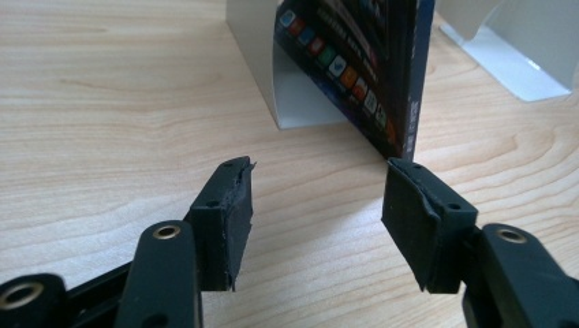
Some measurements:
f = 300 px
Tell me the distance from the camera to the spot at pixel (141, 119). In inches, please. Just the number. 7.0
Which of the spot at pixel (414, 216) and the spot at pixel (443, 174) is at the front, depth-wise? spot at pixel (414, 216)
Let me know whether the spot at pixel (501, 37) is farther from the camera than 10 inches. Yes
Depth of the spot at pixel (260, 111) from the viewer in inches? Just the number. 8.0
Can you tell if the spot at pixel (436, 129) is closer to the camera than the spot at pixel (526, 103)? Yes
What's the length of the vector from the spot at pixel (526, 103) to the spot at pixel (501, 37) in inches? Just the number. 5.1
